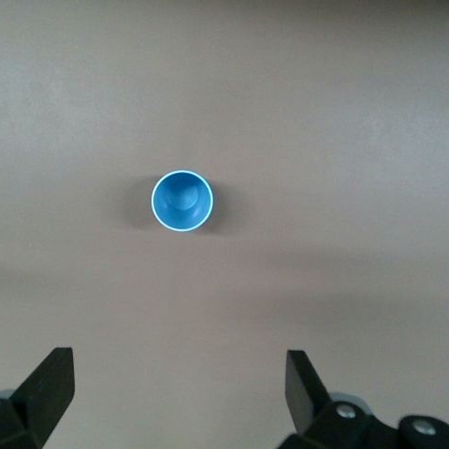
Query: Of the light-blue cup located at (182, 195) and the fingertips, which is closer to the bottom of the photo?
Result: the fingertips
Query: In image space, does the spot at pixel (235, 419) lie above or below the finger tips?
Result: below
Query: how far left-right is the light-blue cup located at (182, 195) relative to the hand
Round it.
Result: left 0.02 meters
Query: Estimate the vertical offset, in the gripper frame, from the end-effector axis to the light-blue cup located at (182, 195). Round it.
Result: up 0.06 meters
